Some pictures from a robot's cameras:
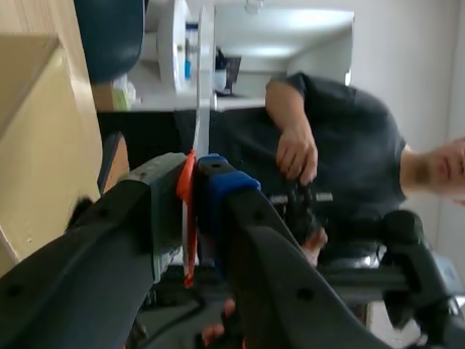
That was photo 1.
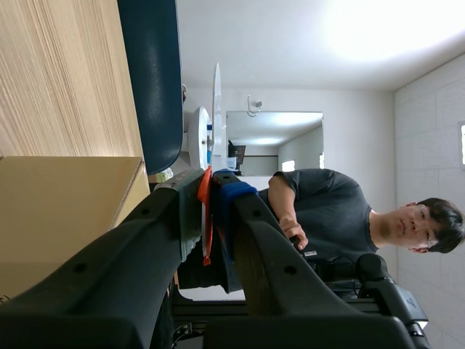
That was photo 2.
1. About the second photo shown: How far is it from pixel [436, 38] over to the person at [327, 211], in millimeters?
1590
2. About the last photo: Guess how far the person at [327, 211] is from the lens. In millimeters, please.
1070
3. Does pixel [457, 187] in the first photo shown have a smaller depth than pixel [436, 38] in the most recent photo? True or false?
True.
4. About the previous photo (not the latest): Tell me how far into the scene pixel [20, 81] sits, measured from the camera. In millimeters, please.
164
